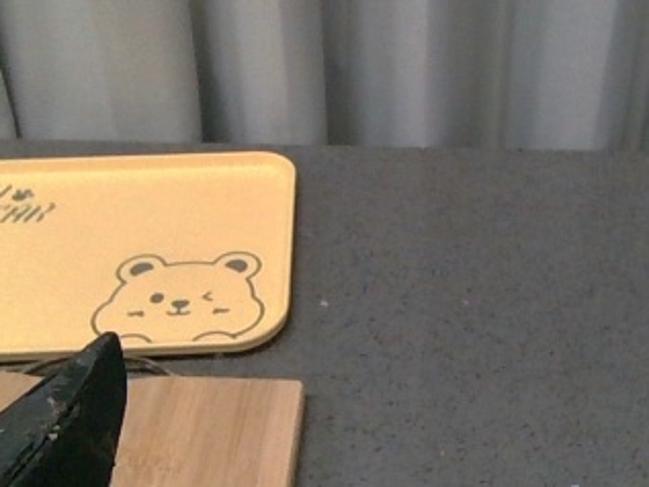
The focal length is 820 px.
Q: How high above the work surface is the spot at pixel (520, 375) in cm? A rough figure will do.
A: 0 centimetres
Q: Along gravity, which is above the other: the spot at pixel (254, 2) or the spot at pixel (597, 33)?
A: the spot at pixel (254, 2)
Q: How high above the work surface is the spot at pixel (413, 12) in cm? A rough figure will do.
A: 12 centimetres
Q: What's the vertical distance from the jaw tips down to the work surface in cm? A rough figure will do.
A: 27 centimetres
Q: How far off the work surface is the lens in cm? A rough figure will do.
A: 34 centimetres
